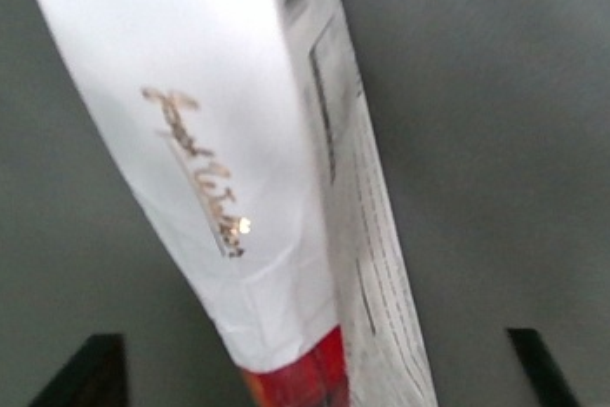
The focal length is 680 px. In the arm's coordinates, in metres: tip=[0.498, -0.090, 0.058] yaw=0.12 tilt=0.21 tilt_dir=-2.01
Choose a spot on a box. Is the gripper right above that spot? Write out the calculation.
Box: pixel (216, 129)
Where the gripper would land: (309, 336)
Error right in the image: about -0.007 m
Error up in the image: about 0.067 m
Image right, in the arm's axes = (cos(yaw), sin(yaw)) = (cos(0.12), sin(0.12)) = (0.993, 0.120)
Image up, in the arm's axes = (-sin(yaw), cos(yaw)) = (-0.120, 0.993)
Move = error right * image right + error up * image up = -0.007 * (0.993, 0.120) + 0.067 * (-0.120, 0.993) = (-0.015, 0.066) m
Goal = tip + move = (0.498, -0.090) + (-0.015, 0.066) = (0.483, -0.024) m
Distance to move = sqrt((-0.015)^2 + 0.066^2) = 0.068 m
Lined up (within 0.02 m)? 0.068 >= 0.02, so no
